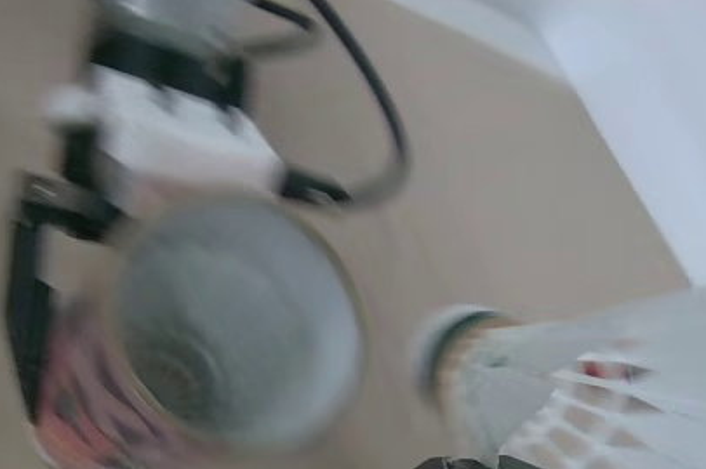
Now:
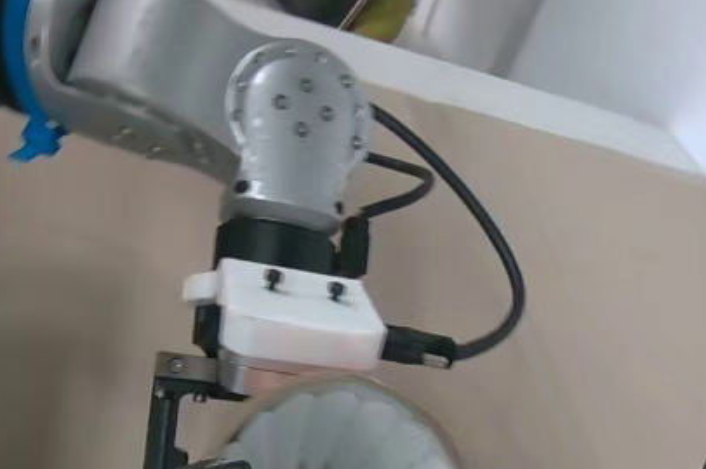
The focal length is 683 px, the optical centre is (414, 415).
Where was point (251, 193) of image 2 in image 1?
[129, 5]
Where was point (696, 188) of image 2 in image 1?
[562, 94]
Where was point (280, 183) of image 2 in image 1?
out of view
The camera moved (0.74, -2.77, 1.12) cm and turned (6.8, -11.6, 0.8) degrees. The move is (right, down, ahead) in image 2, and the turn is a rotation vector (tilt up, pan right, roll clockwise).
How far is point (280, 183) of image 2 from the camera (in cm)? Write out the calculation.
Same point in image 1: out of view, so can't triangulate
Depth ≈ 23.6 cm
